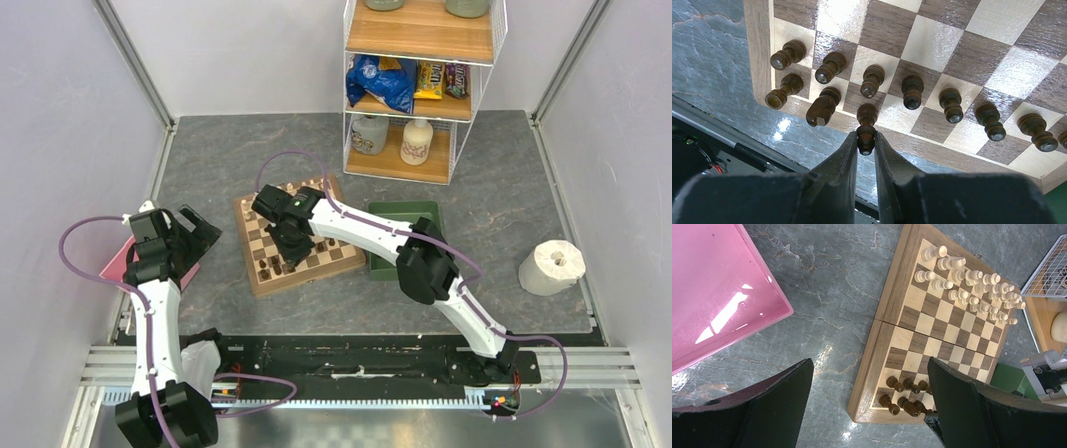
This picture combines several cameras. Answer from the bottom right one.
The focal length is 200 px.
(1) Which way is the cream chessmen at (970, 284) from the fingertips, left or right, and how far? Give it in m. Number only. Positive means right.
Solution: 0.157
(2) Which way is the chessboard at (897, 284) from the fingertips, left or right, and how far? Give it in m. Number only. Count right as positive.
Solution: 0.035
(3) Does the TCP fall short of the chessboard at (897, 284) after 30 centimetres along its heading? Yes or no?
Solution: no
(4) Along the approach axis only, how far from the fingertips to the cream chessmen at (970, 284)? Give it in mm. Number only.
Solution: 183
